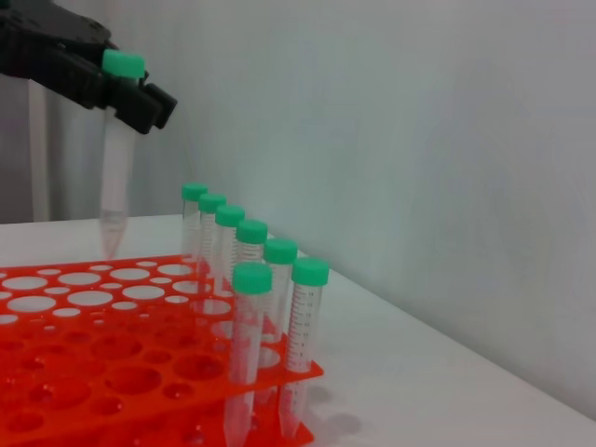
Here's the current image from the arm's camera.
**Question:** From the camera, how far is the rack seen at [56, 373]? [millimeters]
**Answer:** Somewhere near 309 mm.

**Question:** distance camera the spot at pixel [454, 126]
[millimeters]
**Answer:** Depth: 518 mm.

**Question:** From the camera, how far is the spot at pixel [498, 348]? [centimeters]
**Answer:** That's 50.7 cm.

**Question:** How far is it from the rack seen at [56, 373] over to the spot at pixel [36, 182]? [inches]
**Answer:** It's about 58.7 in.

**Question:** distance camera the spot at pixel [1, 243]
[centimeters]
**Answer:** 59.7 cm from the camera.

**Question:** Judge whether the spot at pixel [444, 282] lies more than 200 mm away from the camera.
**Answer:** yes

